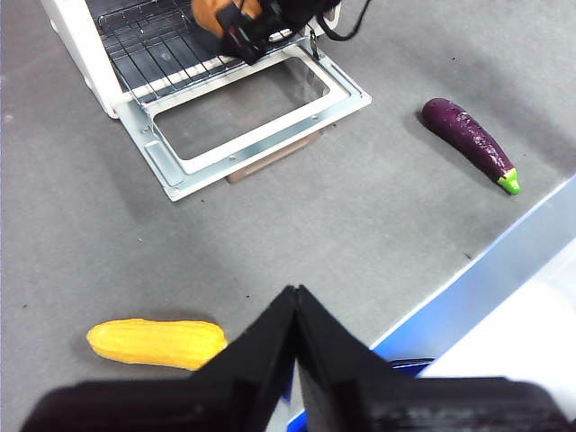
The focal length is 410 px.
Q: What's the camera depth reading for the surface at [377, 157]? Answer in a sentence.
A: That's 556 mm.
Q: How far is the surface at [279, 41] from me, looking through this camera? Answer in a sentence.
A: It's about 582 mm away.
Q: Estimate how far from the lens the surface at [118, 15] is. Tell me briefly.
A: 561 mm.
Q: Quick one: depth of the surface at [379, 169]? Tell me briefly.
A: Depth: 547 mm.
Q: For this image, determine the depth of the surface at [57, 295]. Tell me briefly.
A: About 445 mm from the camera.
Q: Depth estimate for the surface at [341, 67], please. Answer in a sentence.
A: It's roughly 629 mm from the lens.
Q: Distance of the surface at [495, 356] from camera < 250 mm?
A: No
Q: Length of the straight line joining the surface at [57, 295] and the surface at [495, 356]? Tell me briefly.
A: Straight line: 480 mm.
